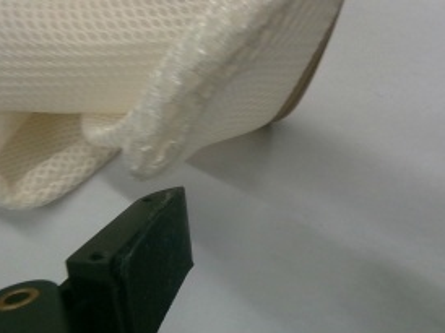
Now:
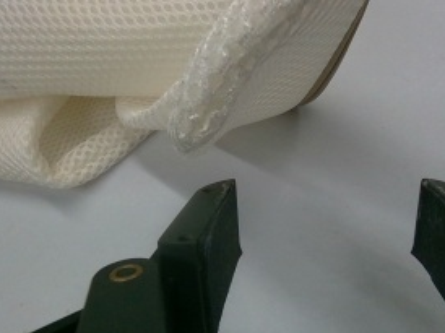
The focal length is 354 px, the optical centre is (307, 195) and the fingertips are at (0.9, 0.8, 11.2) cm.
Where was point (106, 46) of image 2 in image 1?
[68, 62]
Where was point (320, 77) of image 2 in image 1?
[291, 95]
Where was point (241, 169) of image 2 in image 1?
[211, 186]
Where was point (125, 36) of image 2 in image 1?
[89, 52]
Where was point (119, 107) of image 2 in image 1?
[84, 124]
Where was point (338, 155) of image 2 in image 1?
[313, 170]
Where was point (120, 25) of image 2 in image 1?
[83, 41]
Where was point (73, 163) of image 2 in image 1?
[35, 182]
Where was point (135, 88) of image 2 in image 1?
[101, 105]
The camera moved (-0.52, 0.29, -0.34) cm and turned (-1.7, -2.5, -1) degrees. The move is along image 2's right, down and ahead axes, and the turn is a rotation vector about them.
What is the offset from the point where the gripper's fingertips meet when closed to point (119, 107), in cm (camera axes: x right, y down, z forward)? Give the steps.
Same point in image 1: (84, 124)
Lens distortion: small
With the camera's turn undone = (84, 124) rotated by (1.7, 2.5, 1) degrees = (105, 111)
Disparity in x = 105 − 119 = -14 px
Pixels from centre = 105 − 307 = -202 px
Depth = (focal length × move right − pixels from centre × move ahead) ÷ disparity = (354 × (-0.52) − (-202) × (-0.34)) ÷ (-14) = (-184.08 − 68.68) ÷ (-14) = -252.76 ÷ (-14) = 18.1 cm
Right of the camera = (x − centre x) × depth ÷ focal length = (119 − 307) × 18.1 ÷ 354 = -9.6 cm
Down from the camera = (y − centre y) × depth ÷ focal length = (107 − 195) × 18.1 ÷ 354 = -4.5 cm
Offset = (right, down, depth) − fingertips = (-9.6, -4.5, 18.1) − (0.9, 0.8, 11.2) = (-10.5, -5.3, 6.9) cm
Between the fingers? no
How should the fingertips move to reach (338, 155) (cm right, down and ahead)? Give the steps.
Same point in image 1: (313, 170)
Lens distortion: small
With the camera's turn undone = (313, 170) rotated by (1.7, 2.5, 1) degrees = (329, 160)
Disparity in x = 329 − 338 = -9 px, too small to triangulate
Depth ≈ 17.2 cm
Right of the camera = (x − centre x) × depth ÷ focal length = (338 − 307) × 17.2 ÷ 354 = 1.5 cm
Down from the camera = (y − centre y) × depth ÷ focal length = (155 − 195) × 17.2 ÷ 354 = -1.9 cm
Offset = (right, down, depth) − fingertips = (1.5, -1.9, 17.2) − (0.9, 0.8, 11.2) = (0.6, -2.7, 6.0) cm
Between the fingers? no
